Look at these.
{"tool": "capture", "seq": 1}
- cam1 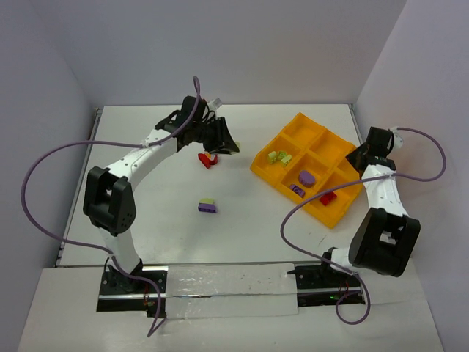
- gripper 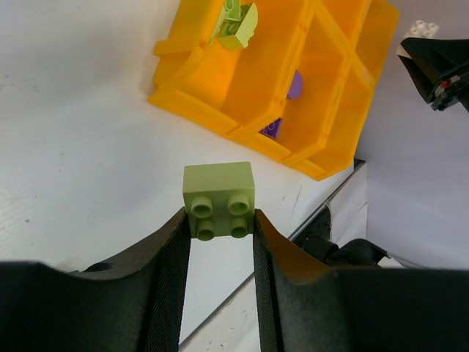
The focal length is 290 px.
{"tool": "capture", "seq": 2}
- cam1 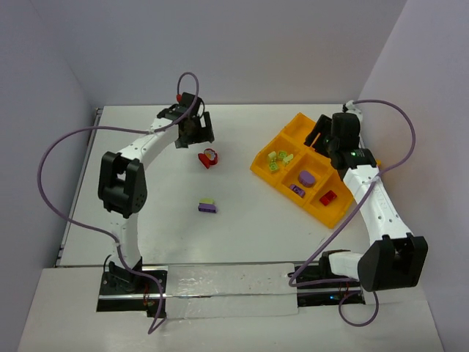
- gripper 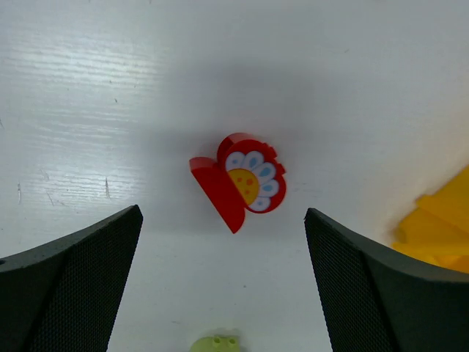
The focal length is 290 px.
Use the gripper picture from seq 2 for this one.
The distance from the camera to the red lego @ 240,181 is 218 mm.
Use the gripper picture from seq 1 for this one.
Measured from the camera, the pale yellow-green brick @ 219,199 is 123 mm away.
